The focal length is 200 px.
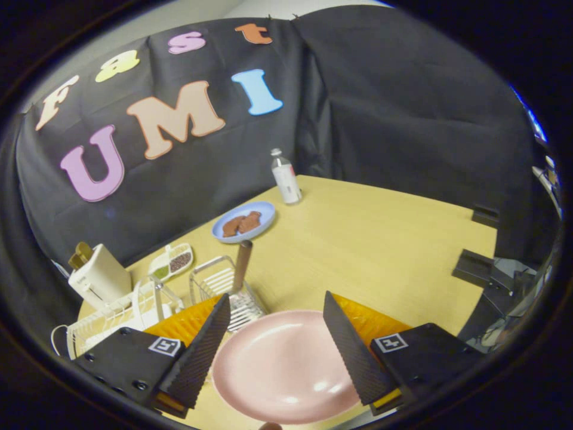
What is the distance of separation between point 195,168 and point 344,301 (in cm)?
83.7

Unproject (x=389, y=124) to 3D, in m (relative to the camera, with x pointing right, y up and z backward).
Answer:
(0.505, 0.512, -0.762)

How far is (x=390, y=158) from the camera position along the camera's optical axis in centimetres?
86.4

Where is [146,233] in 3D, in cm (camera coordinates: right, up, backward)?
(-62.2, -8.9, -70.6)

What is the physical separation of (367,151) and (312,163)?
32.0cm

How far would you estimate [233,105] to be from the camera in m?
0.76

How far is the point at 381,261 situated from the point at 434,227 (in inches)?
6.04

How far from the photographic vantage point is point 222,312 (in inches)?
4.60

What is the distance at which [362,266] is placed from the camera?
1.005 ft

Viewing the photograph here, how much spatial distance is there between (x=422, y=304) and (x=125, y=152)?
103.4 cm

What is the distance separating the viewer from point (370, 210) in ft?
1.47

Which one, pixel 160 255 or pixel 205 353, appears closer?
pixel 205 353

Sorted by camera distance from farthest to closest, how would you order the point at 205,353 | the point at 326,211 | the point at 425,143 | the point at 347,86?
the point at 347,86 → the point at 425,143 → the point at 326,211 → the point at 205,353

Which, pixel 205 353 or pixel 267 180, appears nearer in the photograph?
pixel 205 353

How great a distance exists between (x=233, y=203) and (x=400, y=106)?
3.191 ft

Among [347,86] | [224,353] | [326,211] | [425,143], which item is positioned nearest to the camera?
[224,353]

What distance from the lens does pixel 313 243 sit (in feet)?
1.34

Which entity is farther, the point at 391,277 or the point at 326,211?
the point at 326,211

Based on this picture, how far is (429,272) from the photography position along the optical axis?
0.775ft

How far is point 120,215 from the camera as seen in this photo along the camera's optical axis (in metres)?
0.62

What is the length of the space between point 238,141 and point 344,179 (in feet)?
2.20

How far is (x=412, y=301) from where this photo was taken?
0.21 metres

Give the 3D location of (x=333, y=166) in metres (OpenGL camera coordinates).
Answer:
(0.267, 0.311, -1.048)
